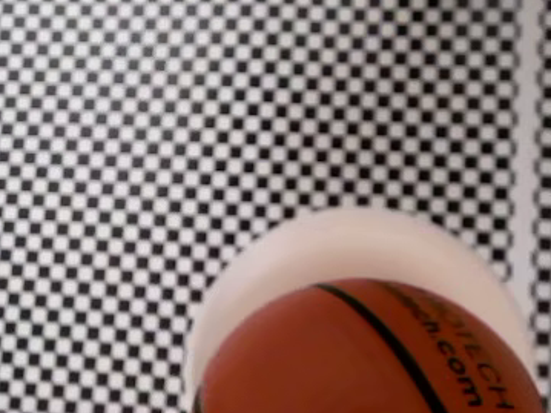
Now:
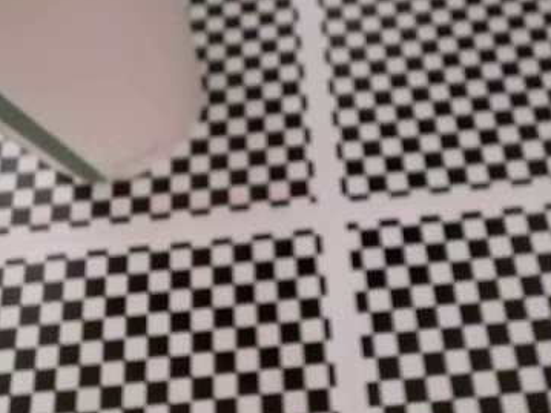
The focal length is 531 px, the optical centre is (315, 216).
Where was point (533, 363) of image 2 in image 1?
out of view
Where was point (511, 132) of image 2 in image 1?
out of view
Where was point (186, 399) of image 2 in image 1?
out of view
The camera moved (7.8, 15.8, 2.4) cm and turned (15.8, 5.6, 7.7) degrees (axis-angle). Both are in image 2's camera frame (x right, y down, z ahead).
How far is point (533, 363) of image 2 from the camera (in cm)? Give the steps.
Match in image 1: out of view, so can't triangulate
Depth by eye ≈ 14.8 cm
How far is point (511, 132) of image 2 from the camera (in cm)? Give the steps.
Match in image 1: out of view, so can't triangulate
Depth by eye ≈ 18.0 cm
